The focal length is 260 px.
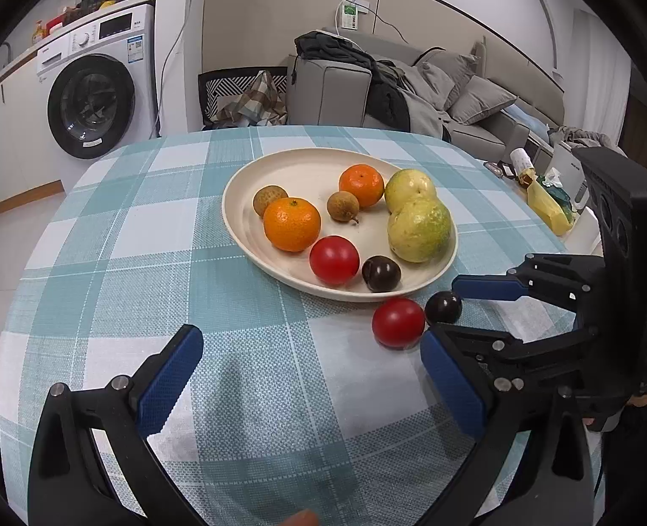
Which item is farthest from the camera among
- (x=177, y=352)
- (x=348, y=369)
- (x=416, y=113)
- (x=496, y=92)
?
(x=496, y=92)

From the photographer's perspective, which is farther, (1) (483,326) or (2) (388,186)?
(2) (388,186)

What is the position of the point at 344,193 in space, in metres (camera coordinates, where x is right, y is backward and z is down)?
(0.017, -0.208, -0.057)

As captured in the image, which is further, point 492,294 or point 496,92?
point 496,92

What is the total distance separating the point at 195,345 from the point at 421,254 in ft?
0.496

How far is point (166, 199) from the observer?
22.0cm

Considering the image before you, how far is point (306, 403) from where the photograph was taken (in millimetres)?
123

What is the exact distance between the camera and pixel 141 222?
0.194m

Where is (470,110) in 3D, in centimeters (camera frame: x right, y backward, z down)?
(82.8, -108.8, -82.5)

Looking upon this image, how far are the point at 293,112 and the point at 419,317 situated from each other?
52.47 inches

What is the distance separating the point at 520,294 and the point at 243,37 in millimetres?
1642

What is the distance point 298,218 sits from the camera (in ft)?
0.552

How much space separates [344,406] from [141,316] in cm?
13.6

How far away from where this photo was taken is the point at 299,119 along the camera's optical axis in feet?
3.521

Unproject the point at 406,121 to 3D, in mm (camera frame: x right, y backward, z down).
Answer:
(335, -884, -553)

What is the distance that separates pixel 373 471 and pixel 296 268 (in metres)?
0.138

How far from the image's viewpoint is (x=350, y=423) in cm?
11.8

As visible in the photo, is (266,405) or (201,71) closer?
(266,405)

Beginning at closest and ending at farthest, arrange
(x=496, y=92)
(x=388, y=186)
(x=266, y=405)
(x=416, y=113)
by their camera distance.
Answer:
(x=266, y=405)
(x=388, y=186)
(x=416, y=113)
(x=496, y=92)

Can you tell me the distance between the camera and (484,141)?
1.063 metres

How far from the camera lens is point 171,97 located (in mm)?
771

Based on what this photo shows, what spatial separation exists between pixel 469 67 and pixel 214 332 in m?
1.543

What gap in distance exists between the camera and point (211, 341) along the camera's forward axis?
0.138m
